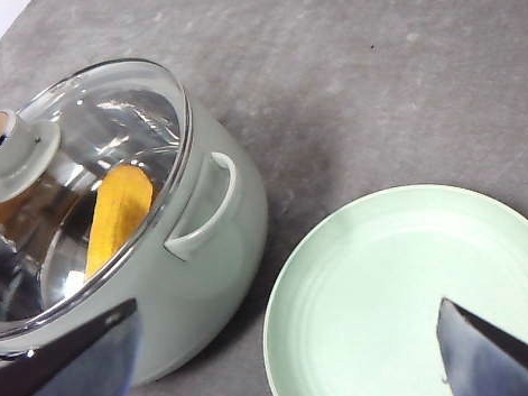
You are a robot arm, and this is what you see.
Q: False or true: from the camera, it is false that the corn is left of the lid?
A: true
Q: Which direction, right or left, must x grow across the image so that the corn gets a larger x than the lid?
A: right
